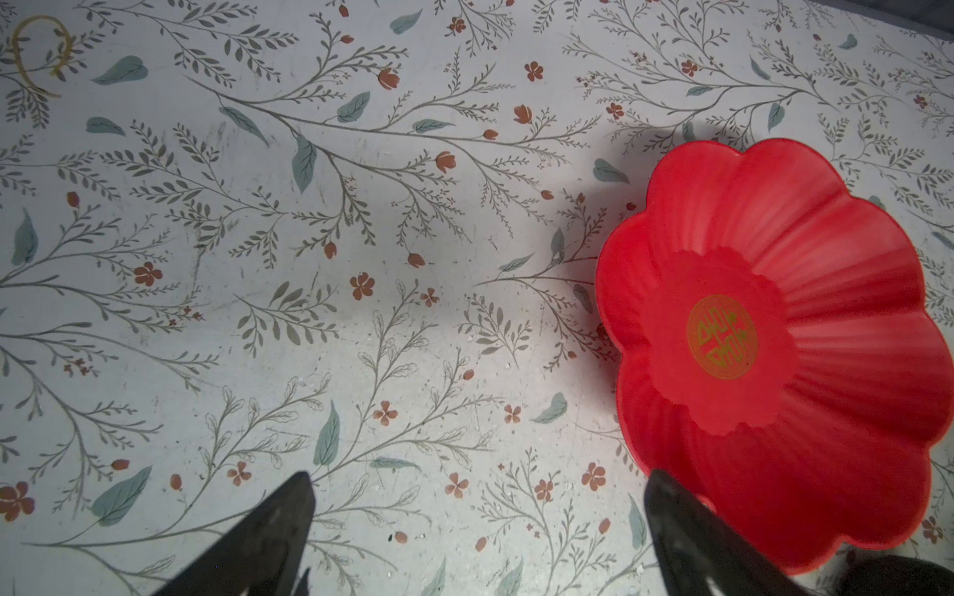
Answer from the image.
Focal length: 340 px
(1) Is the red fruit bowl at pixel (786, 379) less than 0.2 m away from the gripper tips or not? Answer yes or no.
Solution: no
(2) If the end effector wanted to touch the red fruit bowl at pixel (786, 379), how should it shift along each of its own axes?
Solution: 0.242 m to the right; 0.081 m down; 0.141 m forward
